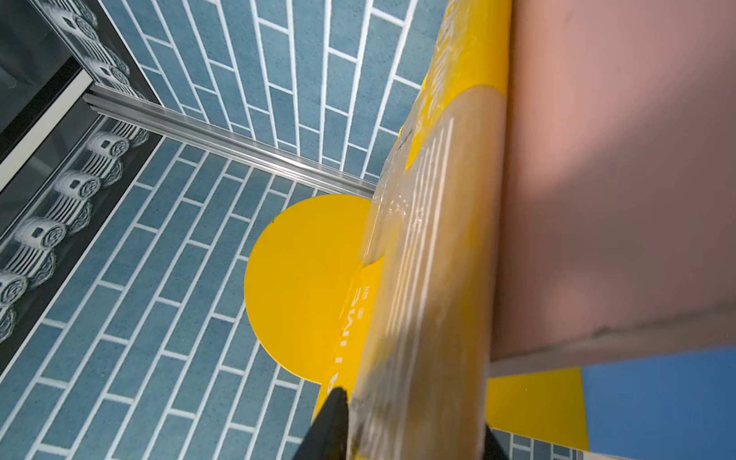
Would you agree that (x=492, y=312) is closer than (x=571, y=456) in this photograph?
Yes

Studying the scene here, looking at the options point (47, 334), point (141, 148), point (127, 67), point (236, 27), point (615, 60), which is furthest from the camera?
point (141, 148)

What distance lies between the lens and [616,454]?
27.9 cm

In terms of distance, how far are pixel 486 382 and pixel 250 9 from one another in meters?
0.415

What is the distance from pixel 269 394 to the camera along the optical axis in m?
0.473

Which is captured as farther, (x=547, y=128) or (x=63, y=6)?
(x=63, y=6)

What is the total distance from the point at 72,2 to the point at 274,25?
275mm

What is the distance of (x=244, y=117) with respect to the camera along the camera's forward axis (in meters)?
0.526

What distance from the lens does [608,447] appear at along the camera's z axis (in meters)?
0.288

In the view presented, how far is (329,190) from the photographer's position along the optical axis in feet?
1.968

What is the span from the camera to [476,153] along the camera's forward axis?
0.087 meters

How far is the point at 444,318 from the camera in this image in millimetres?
70

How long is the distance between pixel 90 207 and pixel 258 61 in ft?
1.184

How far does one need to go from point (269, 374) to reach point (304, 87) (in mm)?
401

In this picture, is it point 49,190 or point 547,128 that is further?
point 49,190

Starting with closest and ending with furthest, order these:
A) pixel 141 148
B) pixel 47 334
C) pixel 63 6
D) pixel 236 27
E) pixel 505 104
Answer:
pixel 505 104 → pixel 236 27 → pixel 63 6 → pixel 47 334 → pixel 141 148

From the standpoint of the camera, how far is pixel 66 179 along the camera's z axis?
534 mm

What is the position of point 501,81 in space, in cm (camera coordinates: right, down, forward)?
(4.7, -4.8, 10.2)

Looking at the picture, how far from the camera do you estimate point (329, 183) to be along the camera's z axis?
0.593m

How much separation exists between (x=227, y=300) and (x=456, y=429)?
0.513 metres

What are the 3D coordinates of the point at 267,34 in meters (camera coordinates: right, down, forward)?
(-0.116, -0.216, 0.371)

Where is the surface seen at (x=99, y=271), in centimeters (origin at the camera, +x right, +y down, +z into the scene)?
(-40.0, 5.8, 49.5)

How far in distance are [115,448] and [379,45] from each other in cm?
57.7
